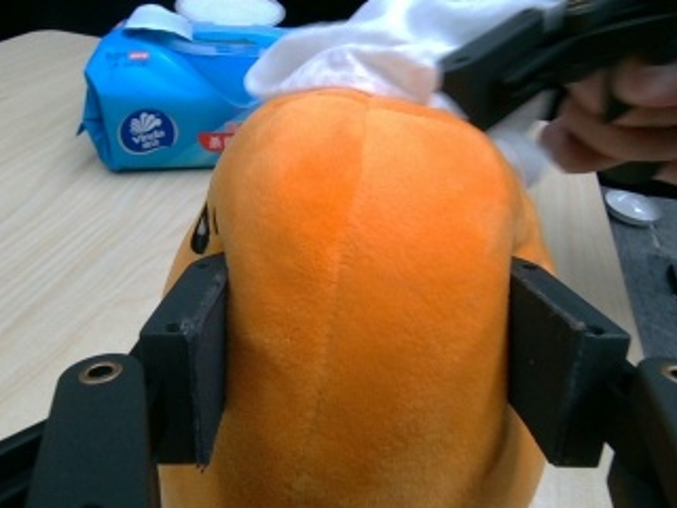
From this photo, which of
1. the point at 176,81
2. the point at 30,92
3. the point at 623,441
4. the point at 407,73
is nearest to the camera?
the point at 623,441

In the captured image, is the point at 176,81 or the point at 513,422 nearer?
the point at 513,422

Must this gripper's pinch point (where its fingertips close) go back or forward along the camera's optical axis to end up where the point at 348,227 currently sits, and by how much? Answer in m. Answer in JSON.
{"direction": "back", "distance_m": 0.034}

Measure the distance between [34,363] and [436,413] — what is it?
0.188 metres

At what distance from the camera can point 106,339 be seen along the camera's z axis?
0.205m

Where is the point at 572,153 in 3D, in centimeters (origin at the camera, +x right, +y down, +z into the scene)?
(10.3, -4.5, 20.7)

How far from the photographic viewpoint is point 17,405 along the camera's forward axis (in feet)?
0.582

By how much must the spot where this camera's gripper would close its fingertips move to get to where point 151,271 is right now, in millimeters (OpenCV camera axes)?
(-105, 2, 126)

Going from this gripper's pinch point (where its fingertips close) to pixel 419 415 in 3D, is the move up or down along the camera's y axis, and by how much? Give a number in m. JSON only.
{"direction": "down", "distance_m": 0.020}

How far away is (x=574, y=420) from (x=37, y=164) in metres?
0.348

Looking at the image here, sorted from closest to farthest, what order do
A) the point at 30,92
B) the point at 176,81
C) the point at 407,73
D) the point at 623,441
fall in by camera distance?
the point at 623,441, the point at 407,73, the point at 176,81, the point at 30,92

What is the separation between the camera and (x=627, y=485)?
6.8 cm

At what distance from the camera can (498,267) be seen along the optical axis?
0.286 feet

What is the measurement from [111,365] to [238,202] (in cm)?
3.7

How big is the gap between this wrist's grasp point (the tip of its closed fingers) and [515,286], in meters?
0.037

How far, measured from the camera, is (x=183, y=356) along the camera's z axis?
0.068 metres

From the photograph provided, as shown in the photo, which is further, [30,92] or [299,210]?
[30,92]

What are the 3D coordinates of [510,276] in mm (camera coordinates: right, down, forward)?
(34, 4, 92)

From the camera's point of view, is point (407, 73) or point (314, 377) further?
point (407, 73)

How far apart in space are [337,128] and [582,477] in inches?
6.83

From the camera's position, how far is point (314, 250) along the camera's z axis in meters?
0.079

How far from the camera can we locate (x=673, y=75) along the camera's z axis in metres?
0.146

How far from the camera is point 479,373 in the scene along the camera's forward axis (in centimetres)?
8.3

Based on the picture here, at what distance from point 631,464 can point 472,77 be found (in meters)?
0.090

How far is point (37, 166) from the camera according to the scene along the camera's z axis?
30.4 centimetres

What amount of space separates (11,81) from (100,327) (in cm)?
32.8

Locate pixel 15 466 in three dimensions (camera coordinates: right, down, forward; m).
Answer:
(-0.044, 0.029, 0.060)
